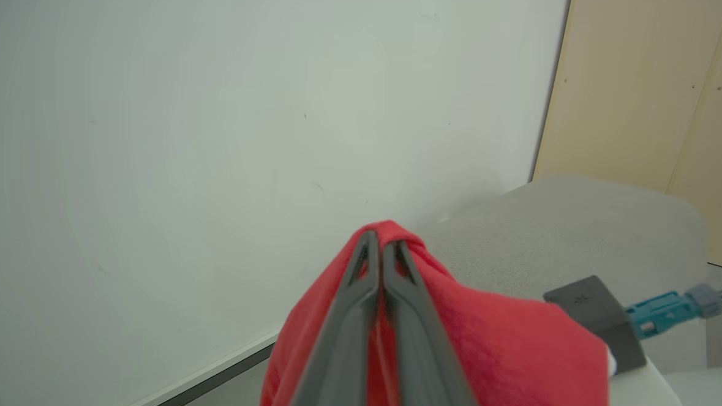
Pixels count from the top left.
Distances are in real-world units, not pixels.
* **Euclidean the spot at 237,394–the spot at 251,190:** 19.8 inches
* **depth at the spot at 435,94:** 36.0 inches
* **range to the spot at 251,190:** 24.9 inches
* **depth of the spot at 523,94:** 50.4 inches
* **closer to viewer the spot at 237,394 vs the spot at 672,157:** The spot at 237,394
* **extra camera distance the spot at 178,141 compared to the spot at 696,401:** 8.1 inches
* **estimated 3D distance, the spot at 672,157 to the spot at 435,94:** 39.4 inches
